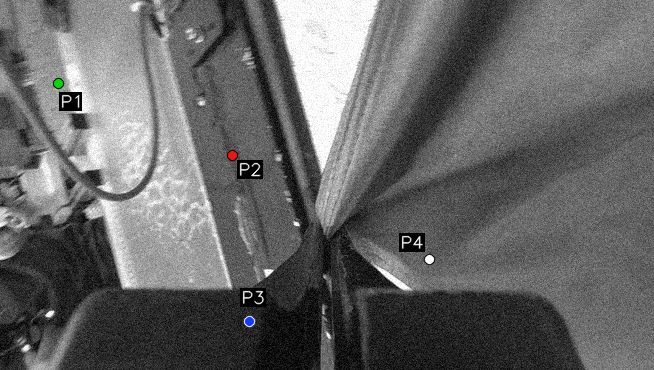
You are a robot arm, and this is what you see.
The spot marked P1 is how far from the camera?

1742 millimetres

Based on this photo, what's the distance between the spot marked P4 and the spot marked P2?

192 millimetres

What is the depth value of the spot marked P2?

284 millimetres

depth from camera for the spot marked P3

32 millimetres

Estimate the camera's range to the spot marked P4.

157 millimetres

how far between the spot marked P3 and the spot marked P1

2299 millimetres

